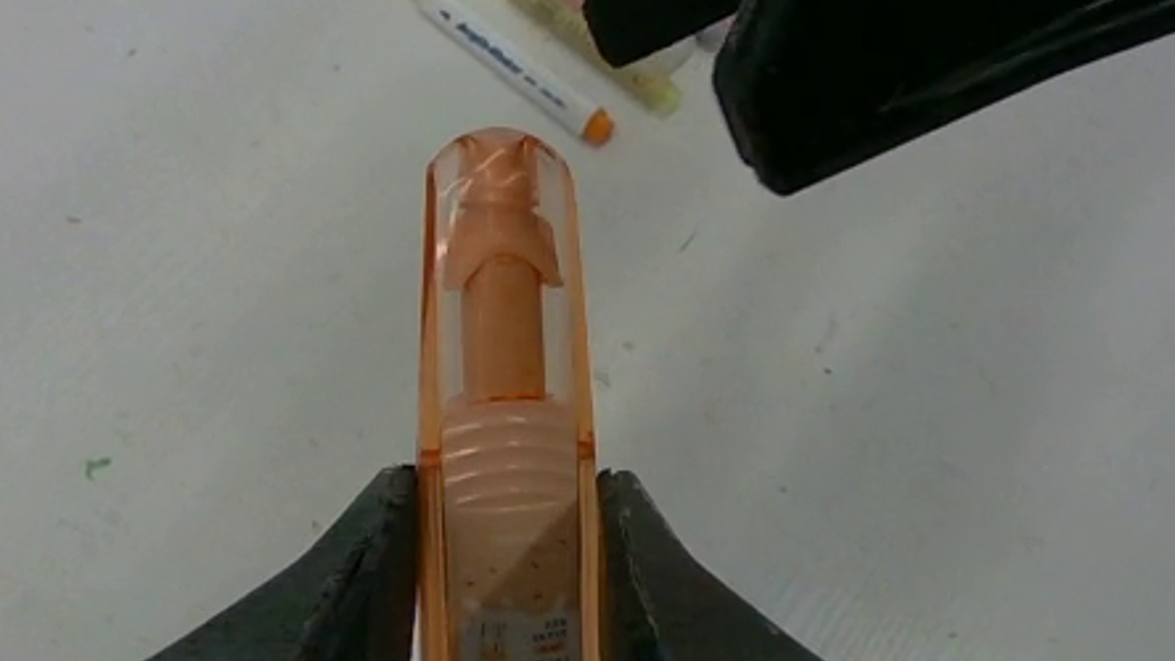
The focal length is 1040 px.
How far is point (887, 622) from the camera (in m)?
0.315
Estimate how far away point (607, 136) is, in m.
0.383
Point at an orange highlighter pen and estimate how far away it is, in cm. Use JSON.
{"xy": [504, 545], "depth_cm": 13.5}
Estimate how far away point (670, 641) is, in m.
0.086
